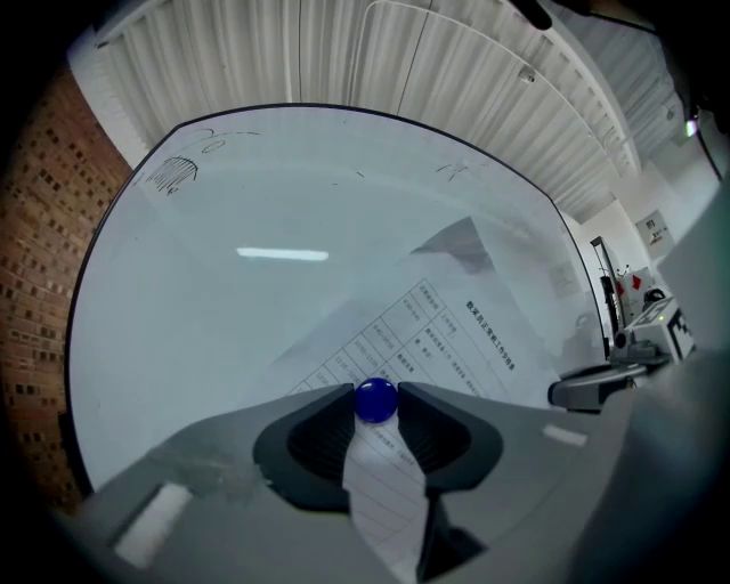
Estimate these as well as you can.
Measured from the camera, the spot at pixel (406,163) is 222 millimeters away.
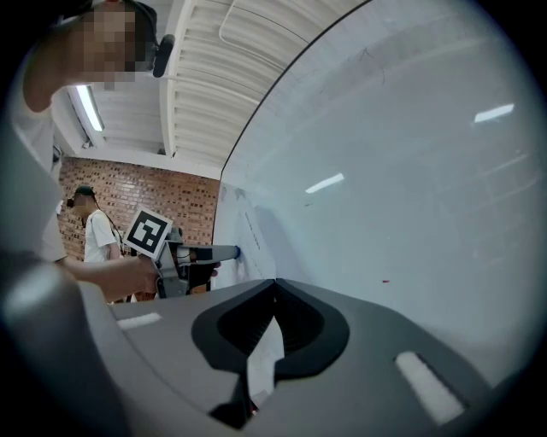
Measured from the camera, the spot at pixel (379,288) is 64 millimeters away.
